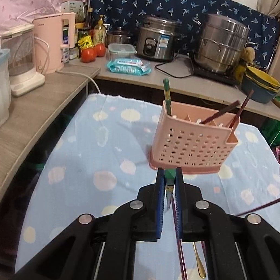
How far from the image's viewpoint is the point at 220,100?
663mm

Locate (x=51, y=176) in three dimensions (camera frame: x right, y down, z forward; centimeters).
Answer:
(-19.4, 8.1, 32.5)

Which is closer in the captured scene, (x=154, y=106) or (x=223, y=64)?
(x=154, y=106)

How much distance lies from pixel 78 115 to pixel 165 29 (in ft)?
2.23

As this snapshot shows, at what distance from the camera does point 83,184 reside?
32.6 cm

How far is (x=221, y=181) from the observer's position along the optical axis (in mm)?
374

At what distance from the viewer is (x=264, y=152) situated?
18.68 inches

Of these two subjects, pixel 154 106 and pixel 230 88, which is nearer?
pixel 154 106

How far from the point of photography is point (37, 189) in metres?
0.30

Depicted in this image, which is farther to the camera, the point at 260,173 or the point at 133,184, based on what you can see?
the point at 260,173

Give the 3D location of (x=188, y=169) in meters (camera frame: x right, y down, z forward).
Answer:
(0.112, 0.071, 0.379)

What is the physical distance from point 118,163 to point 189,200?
0.30 m

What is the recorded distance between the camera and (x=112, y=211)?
0.970 ft

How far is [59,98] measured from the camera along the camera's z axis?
0.47 meters

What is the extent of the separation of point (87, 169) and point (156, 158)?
0.505ft

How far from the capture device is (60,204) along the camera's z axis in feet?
0.94

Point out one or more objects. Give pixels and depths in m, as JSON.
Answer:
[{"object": "pink kettle", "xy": [53, 42], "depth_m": 0.515}, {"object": "green chopstick", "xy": [170, 175], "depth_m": 0.116}, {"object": "rice cooker", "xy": [158, 39], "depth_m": 0.791}, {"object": "wooden shelf", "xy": [33, 115], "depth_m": 0.393}, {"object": "gold spoon", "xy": [198, 262], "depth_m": 0.231}, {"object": "steel steamer pot", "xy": [221, 43], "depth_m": 0.675}]

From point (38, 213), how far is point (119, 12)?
126.0 centimetres
